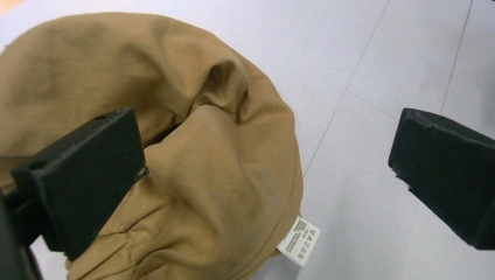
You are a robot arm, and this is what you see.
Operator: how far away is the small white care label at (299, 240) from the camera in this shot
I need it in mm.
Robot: 144 millimetres
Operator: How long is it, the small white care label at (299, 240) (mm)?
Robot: 25 millimetres
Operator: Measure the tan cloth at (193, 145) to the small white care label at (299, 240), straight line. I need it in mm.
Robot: 81 millimetres
